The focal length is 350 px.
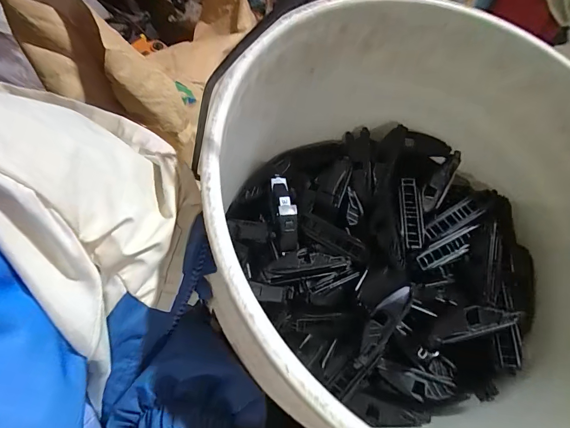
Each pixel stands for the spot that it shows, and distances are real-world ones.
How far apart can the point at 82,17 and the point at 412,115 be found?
0.38 m

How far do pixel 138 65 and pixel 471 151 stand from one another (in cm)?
39.3

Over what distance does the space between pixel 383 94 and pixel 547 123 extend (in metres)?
0.14

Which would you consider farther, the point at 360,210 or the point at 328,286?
the point at 360,210

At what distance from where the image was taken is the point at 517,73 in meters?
0.27

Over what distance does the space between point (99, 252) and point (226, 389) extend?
10.0cm

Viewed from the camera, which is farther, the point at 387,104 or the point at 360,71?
the point at 387,104

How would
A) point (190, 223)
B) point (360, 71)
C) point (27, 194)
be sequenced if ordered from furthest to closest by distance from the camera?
point (360, 71), point (190, 223), point (27, 194)

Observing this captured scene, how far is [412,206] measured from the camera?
328 mm

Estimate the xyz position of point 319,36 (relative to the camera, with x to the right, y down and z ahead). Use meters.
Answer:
(0.023, -0.120, 0.238)

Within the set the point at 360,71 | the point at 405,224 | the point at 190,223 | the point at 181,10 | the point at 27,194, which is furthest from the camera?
the point at 181,10

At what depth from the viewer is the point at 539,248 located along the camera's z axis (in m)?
0.32

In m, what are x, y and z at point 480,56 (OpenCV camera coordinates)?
(0.149, -0.121, 0.269)

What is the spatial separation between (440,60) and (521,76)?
2.45 inches

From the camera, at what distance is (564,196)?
30.3 cm

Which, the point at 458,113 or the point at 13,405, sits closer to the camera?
the point at 13,405

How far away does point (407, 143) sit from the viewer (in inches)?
14.36

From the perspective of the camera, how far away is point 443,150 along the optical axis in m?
0.36

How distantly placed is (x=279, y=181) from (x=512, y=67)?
20.8 centimetres

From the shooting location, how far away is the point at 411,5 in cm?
24.1

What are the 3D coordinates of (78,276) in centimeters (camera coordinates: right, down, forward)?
(-8.3, 2.5, 14.1)

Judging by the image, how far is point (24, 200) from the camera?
11.8 cm

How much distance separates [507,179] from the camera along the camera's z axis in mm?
338
